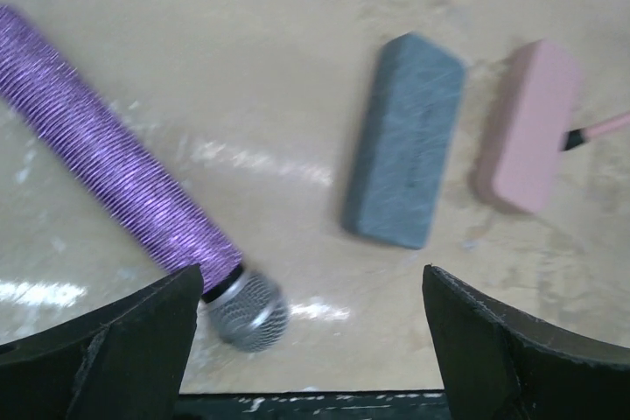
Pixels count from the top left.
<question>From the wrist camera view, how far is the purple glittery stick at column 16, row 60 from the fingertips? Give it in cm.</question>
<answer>18.4 centimeters away.</answer>
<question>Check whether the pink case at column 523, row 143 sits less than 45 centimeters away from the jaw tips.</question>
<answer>yep</answer>
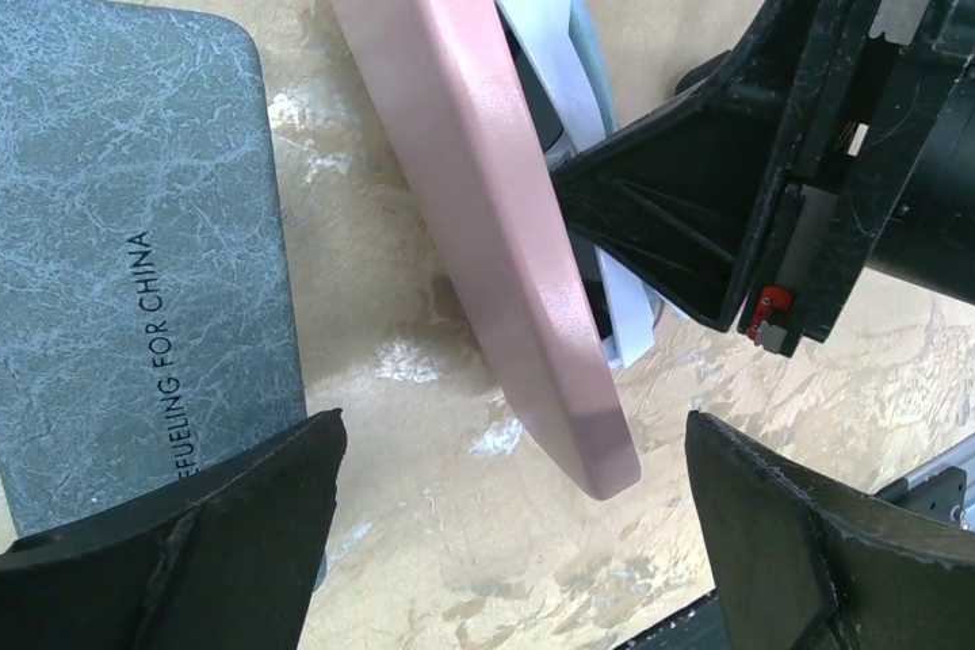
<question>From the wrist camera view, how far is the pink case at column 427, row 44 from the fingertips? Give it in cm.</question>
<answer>8.9 centimeters away.</answer>
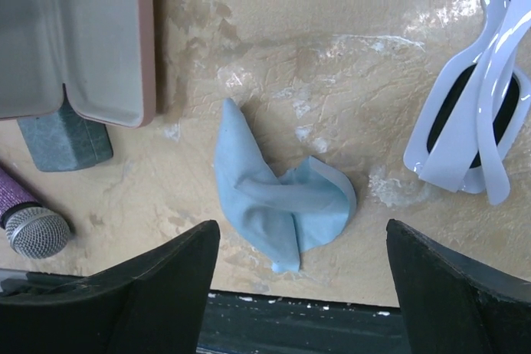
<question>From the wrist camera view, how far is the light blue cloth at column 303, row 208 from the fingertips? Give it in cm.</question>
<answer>5.3 centimeters away.</answer>
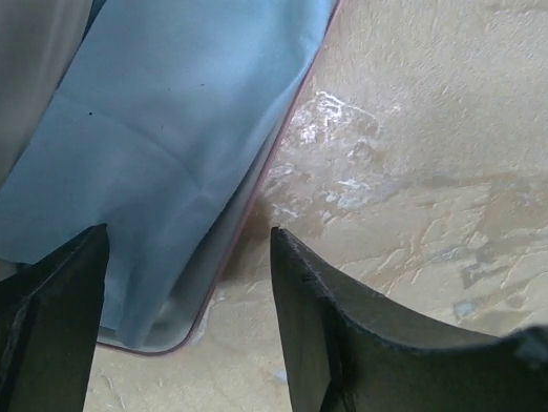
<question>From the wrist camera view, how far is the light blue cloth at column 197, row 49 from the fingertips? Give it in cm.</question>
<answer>6.0 centimeters away.</answer>
